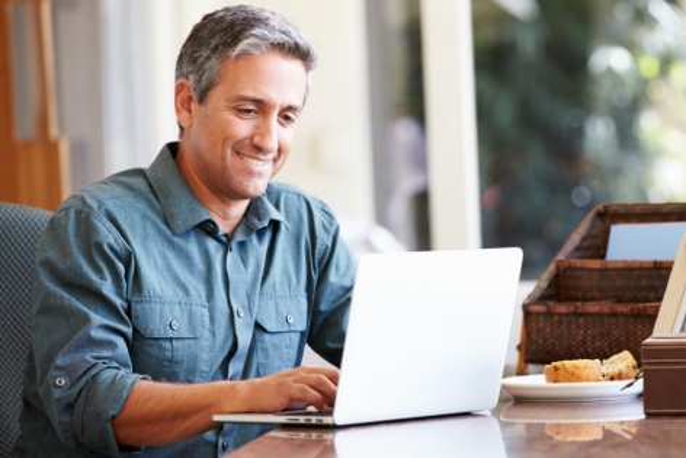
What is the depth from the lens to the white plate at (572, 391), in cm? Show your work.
Edges: (501, 387), (643, 390)
Physical size across the line of sight ≈ 20.0 cm
Size in the image = √((643 − 501)² + (390 − 387)²) = 142 px
Focal length ≈ 2180 px
Depth = focal length × physical size ÷ size in the image = 2180 × 20.0 ÷ 142 = 307.0 cm
